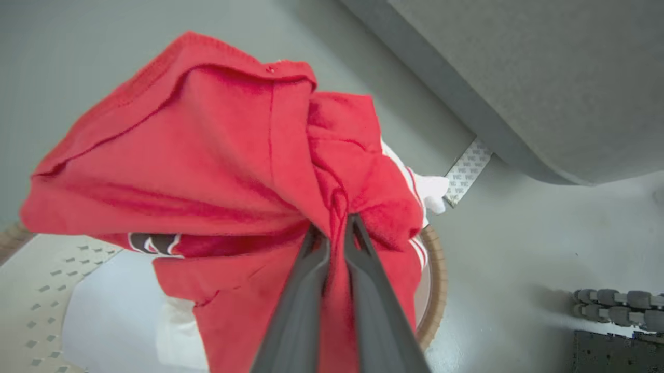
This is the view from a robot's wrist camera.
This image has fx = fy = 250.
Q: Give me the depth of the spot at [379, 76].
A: 413mm
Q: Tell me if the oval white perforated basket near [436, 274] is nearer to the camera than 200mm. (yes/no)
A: yes
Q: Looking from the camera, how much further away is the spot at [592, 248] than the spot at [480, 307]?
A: 72mm
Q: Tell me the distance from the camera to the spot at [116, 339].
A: 210mm
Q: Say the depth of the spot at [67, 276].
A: 203mm
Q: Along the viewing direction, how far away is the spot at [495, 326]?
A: 365mm
